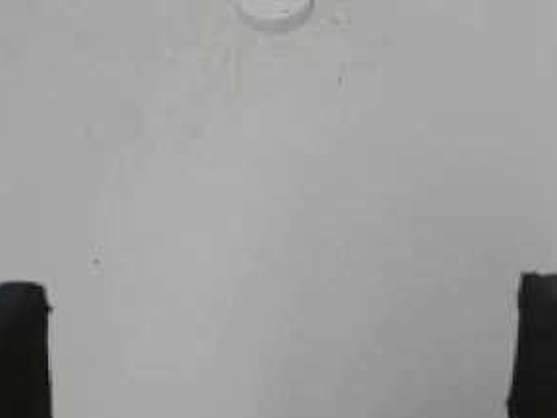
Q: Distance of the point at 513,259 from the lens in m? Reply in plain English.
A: The z-distance from the camera to the point at 513,259 is 0.393 m.
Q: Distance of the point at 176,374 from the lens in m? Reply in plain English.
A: The z-distance from the camera to the point at 176,374 is 0.367 m.
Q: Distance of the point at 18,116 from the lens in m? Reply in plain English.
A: The z-distance from the camera to the point at 18,116 is 0.438 m.
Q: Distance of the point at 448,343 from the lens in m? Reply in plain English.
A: The z-distance from the camera to the point at 448,343 is 0.372 m.
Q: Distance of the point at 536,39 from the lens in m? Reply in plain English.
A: The z-distance from the camera to the point at 536,39 is 0.460 m.
